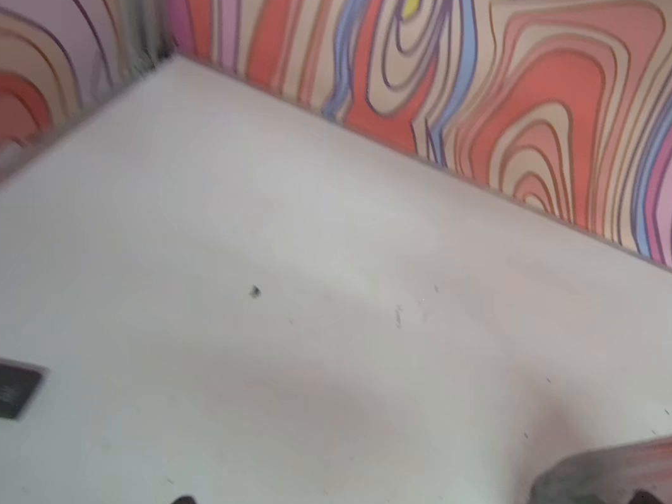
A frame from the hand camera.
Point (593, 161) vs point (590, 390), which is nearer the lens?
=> point (590, 390)
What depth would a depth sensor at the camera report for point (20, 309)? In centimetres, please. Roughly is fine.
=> 30
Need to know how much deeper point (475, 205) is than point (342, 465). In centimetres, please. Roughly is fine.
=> 19
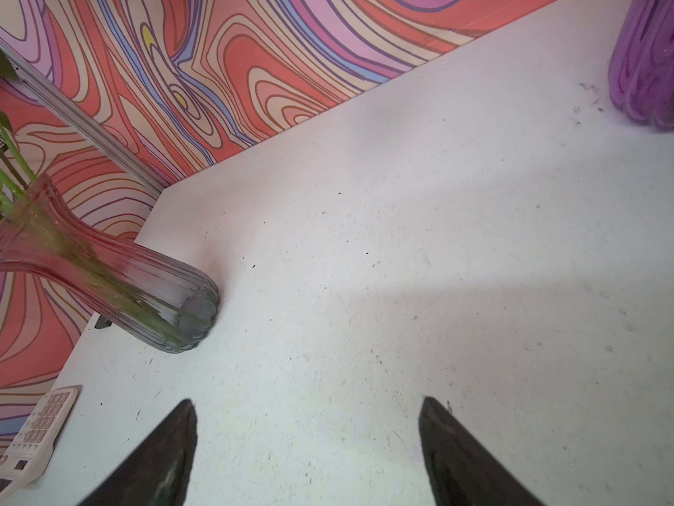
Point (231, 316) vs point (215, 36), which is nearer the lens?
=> point (231, 316)
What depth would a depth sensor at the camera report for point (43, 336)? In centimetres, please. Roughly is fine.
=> 51
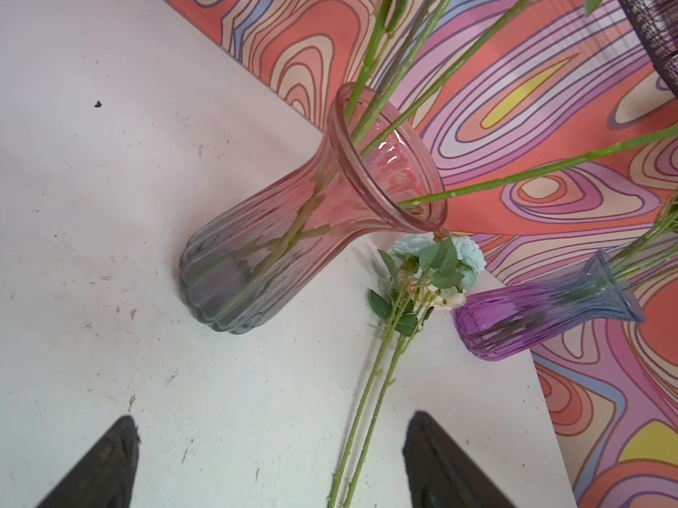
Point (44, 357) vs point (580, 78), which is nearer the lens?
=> point (44, 357)
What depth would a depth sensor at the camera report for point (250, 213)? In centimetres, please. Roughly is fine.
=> 26
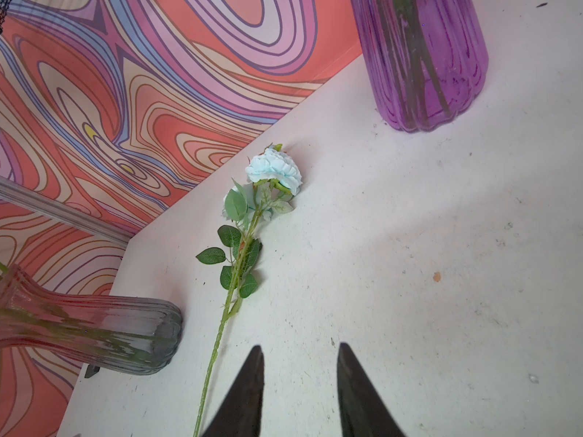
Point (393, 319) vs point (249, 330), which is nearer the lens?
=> point (393, 319)
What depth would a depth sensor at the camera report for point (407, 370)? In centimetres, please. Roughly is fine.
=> 19
